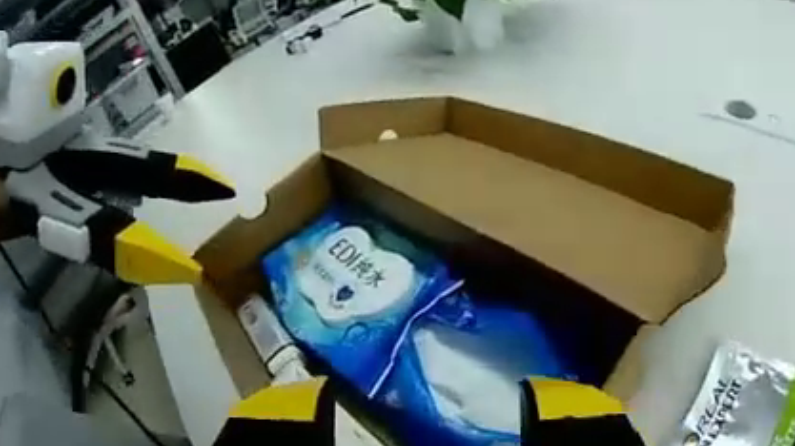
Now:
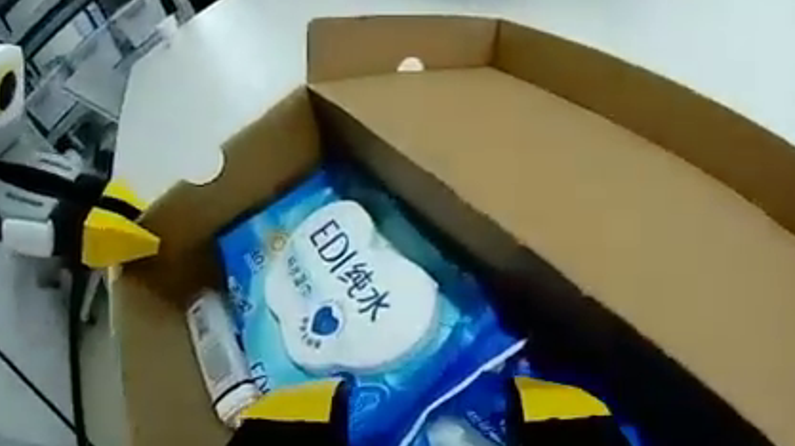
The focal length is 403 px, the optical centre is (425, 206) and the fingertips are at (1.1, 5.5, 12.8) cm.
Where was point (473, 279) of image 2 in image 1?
[433, 255]
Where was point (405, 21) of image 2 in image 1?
[383, 105]
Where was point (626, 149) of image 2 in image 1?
[540, 176]
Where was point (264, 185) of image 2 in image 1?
[293, 222]
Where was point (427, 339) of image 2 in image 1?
[408, 292]
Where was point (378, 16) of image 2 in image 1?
[365, 102]
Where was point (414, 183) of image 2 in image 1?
[397, 205]
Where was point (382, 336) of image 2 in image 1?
[381, 295]
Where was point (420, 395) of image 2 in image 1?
[406, 319]
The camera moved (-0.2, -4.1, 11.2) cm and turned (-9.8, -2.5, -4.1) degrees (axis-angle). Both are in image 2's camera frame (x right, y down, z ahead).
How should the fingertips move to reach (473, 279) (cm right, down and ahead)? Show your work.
Match in image 1: (433, 255)
Lens distortion: small
Without the rotation = (433, 255) rotated by (9.8, 2.5, 4.1) degrees = (449, 187)
Disparity in y = 187 - 279 = -92 px
Pixels from centre = 187 - 206 = -19 px
Depth = (focal length * move down - pixels from centre * move ahead) / disparity = (403 * (-4.1) - (-19) * 11.2) / (-92) = (-1652.3 - (-212.8)) / (-92) = -1439.5 / (-92) = 15.6 cm
Right of the camera = (x - centre x) * depth / focal length = (473 - 425) * 15.6 / 403 = 1.9 cm
Down from the camera = (y - centre y) * depth / focal length = (279 - 206) * 15.6 / 403 = 2.8 cm
Offset = (right, down, depth) - fingertips = (1.9, 2.8, 15.6) - (1.1, 5.5, 12.8) = (0.8, -2.7, 2.8) cm
Between the fingers? no
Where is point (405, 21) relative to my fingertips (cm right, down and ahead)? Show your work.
Match in image 1: (383, 105)
Lens distortion: small
Without the rotation = (383, 105) rotated by (9.8, 2.5, 4.1) degrees = (409, 26)
Disparity in y = 26 - 21 = 5 px, too small to triangulate
Depth: about 23.9 cm
Right of the camera: about -1.3 cm
Down from the camera: about -11.9 cm
Offset = (right, down, depth) - fingertips = (-1.3, -11.9, 23.9) - (1.1, 5.5, 12.8) = (-2.4, -17.4, 11.1) cm
Between the fingers? no
